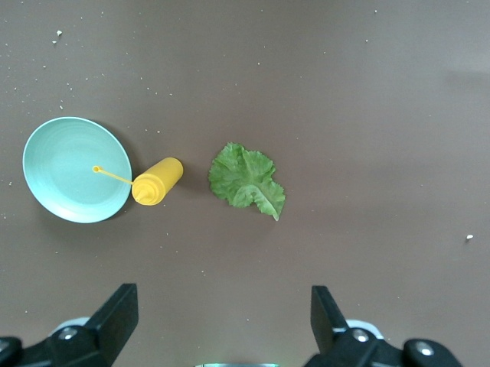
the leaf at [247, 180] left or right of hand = Right
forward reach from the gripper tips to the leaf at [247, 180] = 40 centimetres
